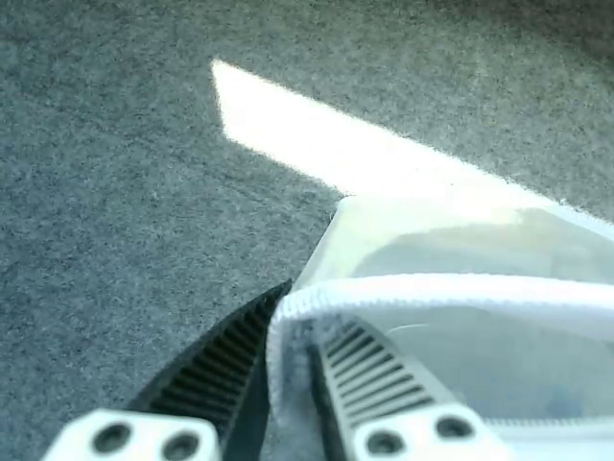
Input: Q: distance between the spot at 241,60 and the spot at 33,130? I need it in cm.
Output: 15.2 centimetres
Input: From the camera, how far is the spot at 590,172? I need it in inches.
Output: 12.2 inches
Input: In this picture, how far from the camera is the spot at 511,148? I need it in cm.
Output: 31.2 centimetres
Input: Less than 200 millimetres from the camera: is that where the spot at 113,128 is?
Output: no
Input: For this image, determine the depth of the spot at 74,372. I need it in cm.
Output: 26.9 centimetres
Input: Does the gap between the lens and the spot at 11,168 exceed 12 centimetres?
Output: yes
